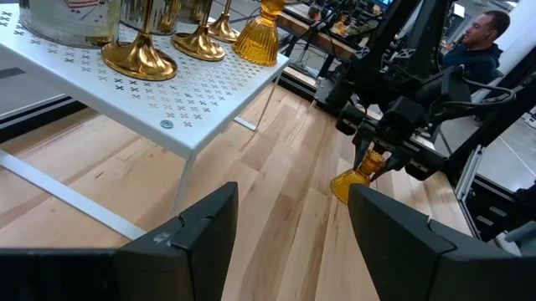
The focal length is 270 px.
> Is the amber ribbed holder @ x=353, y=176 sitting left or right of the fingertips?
Right.
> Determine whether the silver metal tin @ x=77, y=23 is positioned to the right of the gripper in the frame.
No.
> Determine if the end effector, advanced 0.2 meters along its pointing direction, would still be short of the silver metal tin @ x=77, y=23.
No.
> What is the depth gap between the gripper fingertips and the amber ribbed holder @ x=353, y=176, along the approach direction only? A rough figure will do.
Approximately 0.34 meters.
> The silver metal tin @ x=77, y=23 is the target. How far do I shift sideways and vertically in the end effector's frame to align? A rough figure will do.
Left by 0.18 meters, up by 0.08 meters.
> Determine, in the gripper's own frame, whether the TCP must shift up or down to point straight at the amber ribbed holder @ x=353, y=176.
Down.
